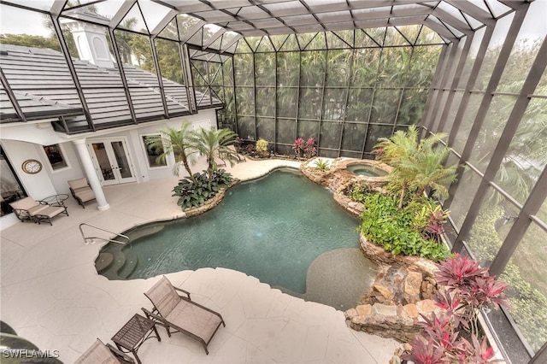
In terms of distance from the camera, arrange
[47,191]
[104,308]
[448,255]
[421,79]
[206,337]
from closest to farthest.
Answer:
[206,337], [104,308], [448,255], [47,191], [421,79]

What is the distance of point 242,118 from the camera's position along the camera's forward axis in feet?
49.4

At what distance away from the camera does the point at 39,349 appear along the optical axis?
4098 millimetres

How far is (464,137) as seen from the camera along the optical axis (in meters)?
7.09

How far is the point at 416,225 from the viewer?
720cm

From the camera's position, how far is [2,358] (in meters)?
3.74

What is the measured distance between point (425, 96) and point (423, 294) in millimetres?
10234

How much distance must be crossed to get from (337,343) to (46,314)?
611cm

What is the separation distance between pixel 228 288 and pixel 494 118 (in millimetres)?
7707

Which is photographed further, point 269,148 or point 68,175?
point 269,148

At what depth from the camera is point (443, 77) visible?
9812mm

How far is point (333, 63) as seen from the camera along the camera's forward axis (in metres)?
12.2

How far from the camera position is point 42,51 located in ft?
33.3

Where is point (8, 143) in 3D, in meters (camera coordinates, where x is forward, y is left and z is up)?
(7.40, 8.78, 1.29)

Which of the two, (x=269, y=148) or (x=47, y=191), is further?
(x=269, y=148)

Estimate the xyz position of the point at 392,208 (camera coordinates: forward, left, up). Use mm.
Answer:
(8250, -4412, -996)

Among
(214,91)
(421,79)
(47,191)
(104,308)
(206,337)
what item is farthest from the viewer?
(214,91)

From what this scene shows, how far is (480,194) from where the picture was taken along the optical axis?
5.24 meters

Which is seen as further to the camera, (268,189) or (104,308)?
(268,189)

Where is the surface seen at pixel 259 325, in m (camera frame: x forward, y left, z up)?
(4.53, 0.29, -2.91)

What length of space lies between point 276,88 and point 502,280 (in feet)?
41.6

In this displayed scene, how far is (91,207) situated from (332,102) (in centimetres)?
1274

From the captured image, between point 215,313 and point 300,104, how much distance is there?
476 inches
